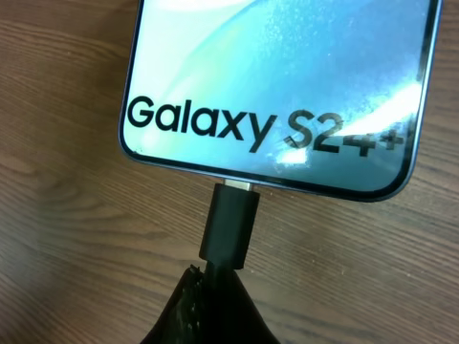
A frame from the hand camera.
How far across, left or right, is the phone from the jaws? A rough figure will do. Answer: It comes to 14 mm right.
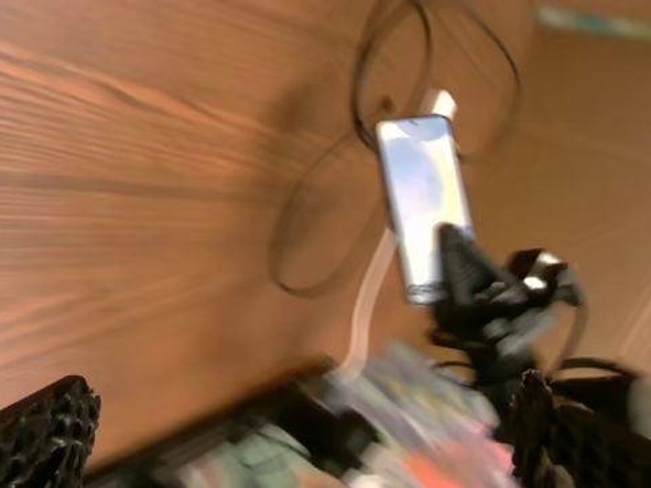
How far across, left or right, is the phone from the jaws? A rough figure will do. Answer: It comes to 100 mm right.
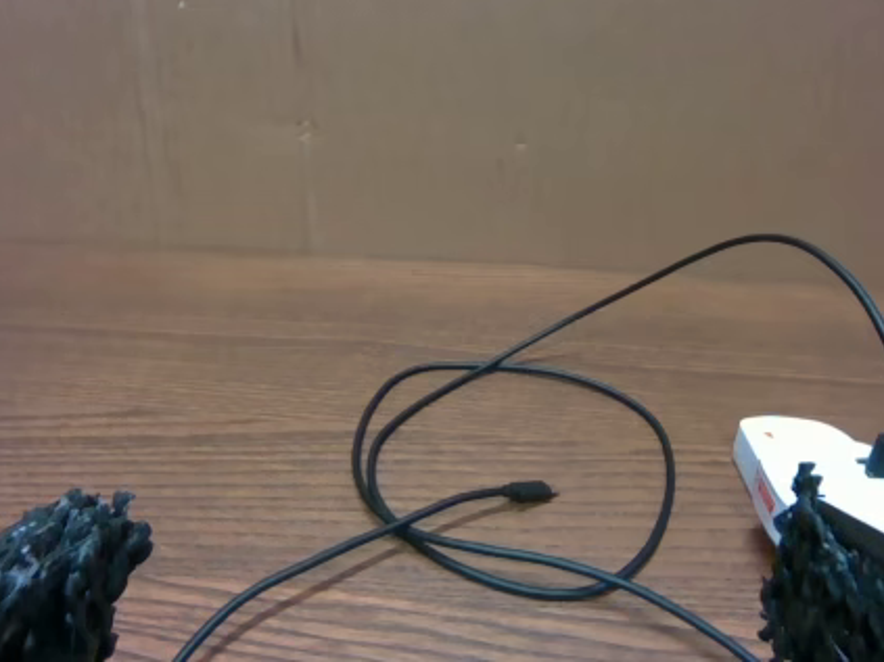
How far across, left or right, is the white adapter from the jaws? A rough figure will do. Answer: It comes to 169 mm right.
